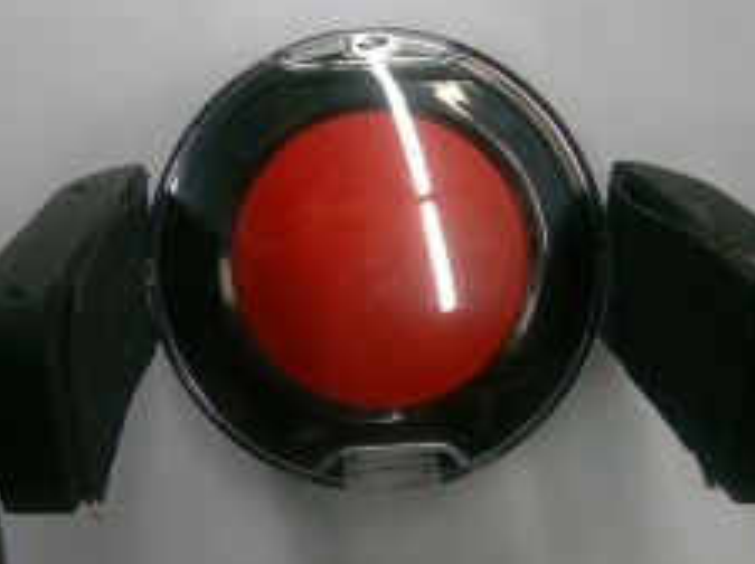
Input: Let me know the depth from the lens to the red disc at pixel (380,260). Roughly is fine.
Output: Roughly 8 centimeters from the viewpoint.
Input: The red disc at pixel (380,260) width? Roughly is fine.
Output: Approximately 4 centimeters.
